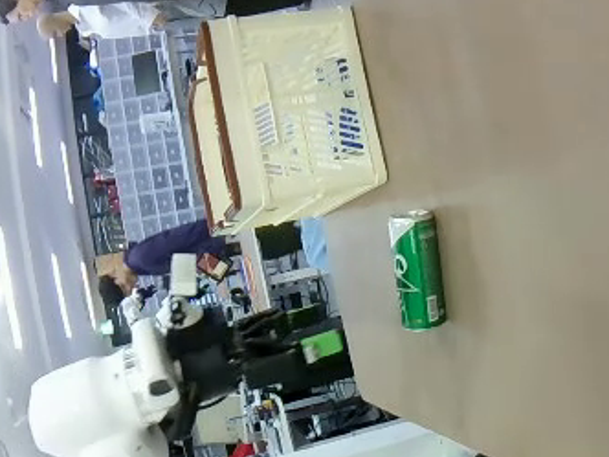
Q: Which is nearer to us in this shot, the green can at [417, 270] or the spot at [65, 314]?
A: the green can at [417, 270]
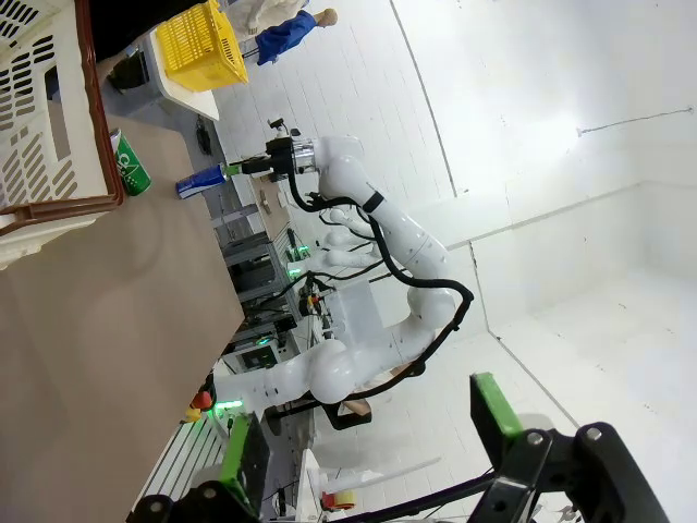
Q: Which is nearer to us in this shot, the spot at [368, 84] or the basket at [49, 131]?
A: the basket at [49, 131]
